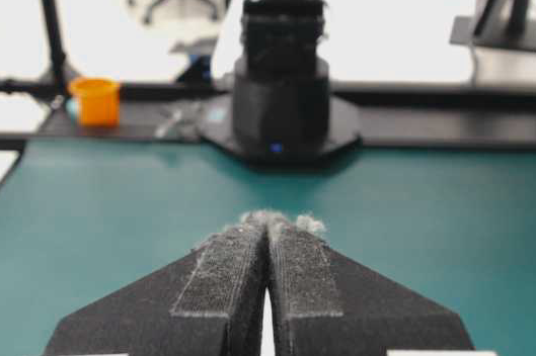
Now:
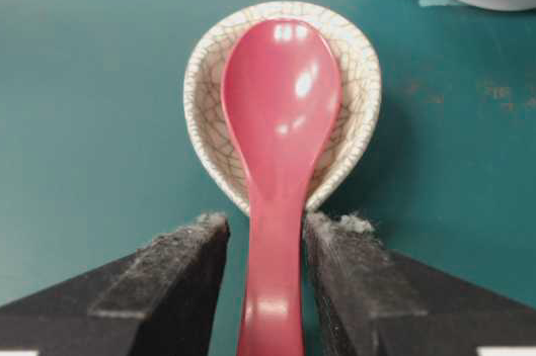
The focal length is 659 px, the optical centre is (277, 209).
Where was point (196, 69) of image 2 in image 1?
out of view
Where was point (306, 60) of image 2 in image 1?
out of view
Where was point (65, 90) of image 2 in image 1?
out of view
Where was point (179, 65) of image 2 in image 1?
out of view
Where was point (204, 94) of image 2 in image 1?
out of view
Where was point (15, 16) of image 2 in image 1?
out of view
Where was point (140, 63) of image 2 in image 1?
out of view
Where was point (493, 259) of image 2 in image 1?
out of view
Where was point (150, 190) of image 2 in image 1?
out of view
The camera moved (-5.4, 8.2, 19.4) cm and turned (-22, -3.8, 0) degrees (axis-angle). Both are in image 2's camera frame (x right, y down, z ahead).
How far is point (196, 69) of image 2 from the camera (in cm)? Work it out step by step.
Same point in image 1: out of view, so can't triangulate
Depth: about 21.5 cm
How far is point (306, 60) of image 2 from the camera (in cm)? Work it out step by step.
Same point in image 1: out of view, so can't triangulate
Depth: about 22.1 cm
